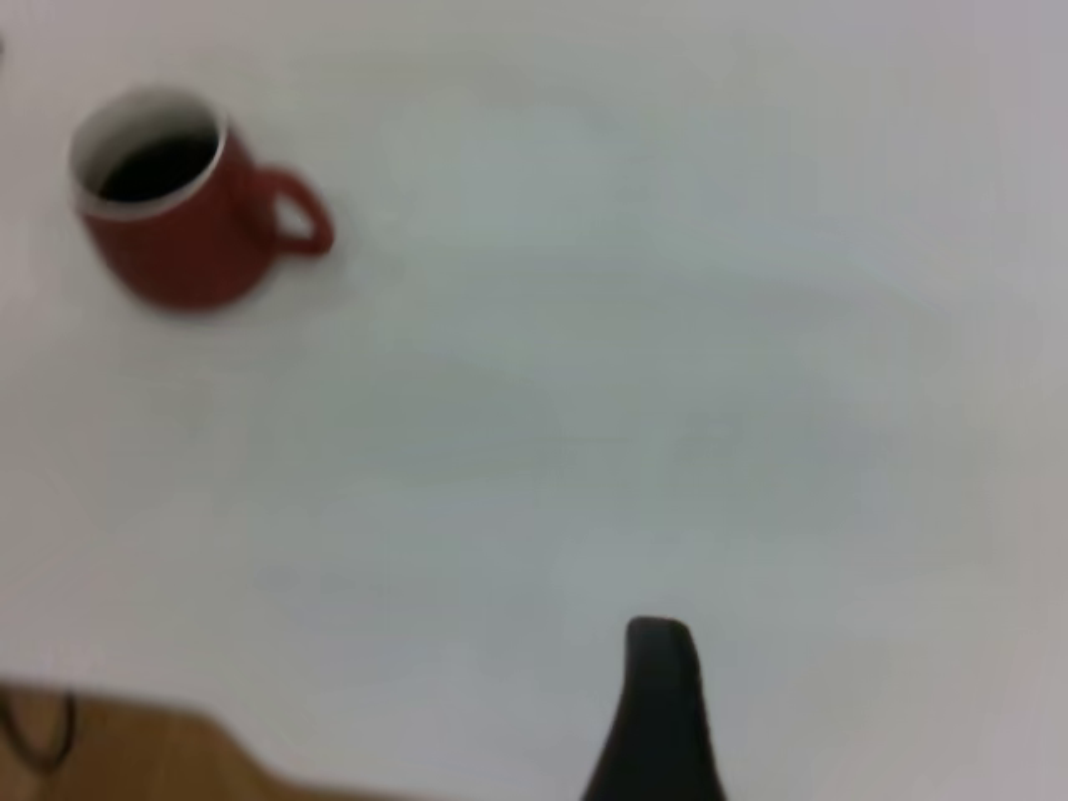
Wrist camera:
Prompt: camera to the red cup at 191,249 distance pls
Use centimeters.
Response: 52.6 centimeters.

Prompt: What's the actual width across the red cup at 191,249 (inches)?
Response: 3.5 inches.

